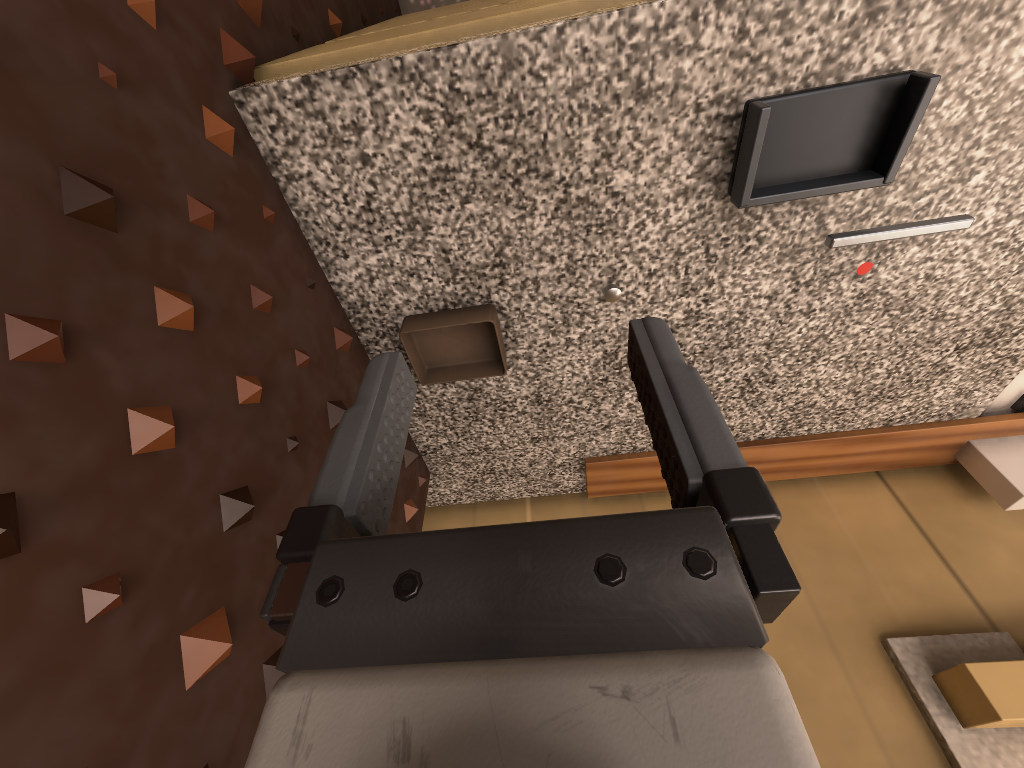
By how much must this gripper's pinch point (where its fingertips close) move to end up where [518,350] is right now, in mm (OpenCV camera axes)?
(8, -41, 487)

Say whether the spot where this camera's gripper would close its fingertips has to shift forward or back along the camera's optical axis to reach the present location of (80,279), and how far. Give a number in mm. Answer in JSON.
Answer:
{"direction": "forward", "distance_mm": 116}

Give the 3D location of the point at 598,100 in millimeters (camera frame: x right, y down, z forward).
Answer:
(83, -273, 399)

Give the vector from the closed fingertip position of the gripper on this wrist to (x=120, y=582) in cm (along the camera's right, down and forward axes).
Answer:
(-23.5, 12.7, 11.7)

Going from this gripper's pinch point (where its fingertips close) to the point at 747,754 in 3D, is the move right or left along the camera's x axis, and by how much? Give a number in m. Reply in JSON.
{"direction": "right", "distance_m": 0.025}

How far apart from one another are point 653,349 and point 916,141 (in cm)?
55.2

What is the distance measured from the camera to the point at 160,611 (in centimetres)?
26.9

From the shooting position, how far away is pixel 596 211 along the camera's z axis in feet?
1.554

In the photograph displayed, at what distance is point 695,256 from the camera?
1.688ft

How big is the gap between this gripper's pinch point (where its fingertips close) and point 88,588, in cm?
28.4

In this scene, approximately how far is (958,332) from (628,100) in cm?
61.0

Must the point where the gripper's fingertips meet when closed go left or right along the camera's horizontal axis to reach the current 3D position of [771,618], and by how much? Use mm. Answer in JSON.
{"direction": "right", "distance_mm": 46}

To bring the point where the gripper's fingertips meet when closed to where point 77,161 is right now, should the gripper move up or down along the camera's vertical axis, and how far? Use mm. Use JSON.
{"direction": "up", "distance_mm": 127}

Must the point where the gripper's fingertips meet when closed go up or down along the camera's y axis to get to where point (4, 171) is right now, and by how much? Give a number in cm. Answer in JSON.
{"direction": "up", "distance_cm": 10.2}

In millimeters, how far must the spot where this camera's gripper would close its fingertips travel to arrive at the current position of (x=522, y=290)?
431

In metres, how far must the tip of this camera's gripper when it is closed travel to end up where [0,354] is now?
0.267

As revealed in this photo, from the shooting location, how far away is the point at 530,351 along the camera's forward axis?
0.619 metres

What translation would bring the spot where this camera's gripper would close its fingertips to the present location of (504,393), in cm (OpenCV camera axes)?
(-1.4, 2.5, 55.1)

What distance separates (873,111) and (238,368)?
0.638 metres

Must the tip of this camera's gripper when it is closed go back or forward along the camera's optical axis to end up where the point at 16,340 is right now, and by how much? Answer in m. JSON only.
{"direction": "forward", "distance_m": 0.081}
